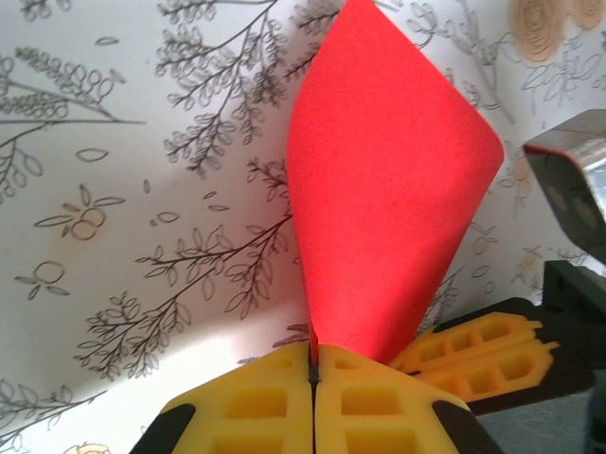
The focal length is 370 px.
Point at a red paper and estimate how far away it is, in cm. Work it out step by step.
Position in the image: (394, 160)
Endpoints: (309, 305), (431, 63)
Apparent size = √((431 - 309)² + (305 - 63)²) = 271 px
Physical size ≈ 9.2 cm
Distance = focal length × physical size / apparent size = 370 × 9.2 / 271 = 12.6 cm
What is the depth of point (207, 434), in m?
0.056
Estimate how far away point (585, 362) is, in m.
0.104
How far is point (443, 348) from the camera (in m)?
0.138
